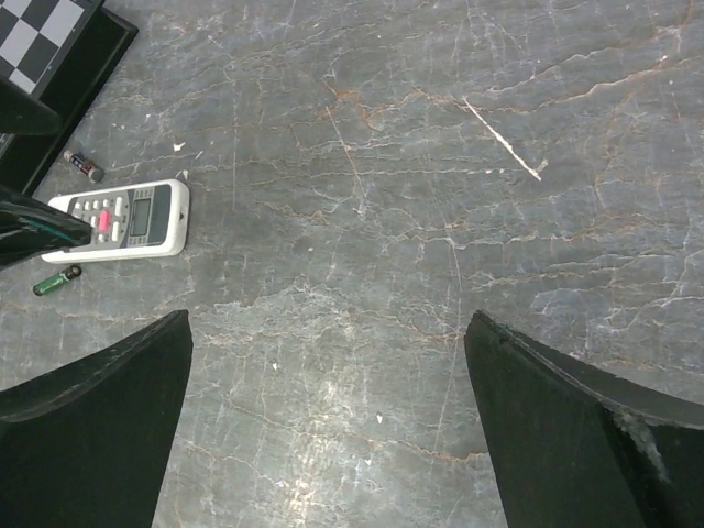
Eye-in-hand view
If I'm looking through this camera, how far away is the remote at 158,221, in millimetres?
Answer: Around 324 mm
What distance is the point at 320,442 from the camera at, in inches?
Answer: Around 10.7 in
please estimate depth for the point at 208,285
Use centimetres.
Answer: Around 31.9 cm
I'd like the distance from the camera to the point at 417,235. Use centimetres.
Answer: Around 27.7 cm
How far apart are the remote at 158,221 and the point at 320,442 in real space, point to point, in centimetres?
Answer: Around 18.3 cm
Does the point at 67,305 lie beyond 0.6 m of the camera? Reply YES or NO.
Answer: NO
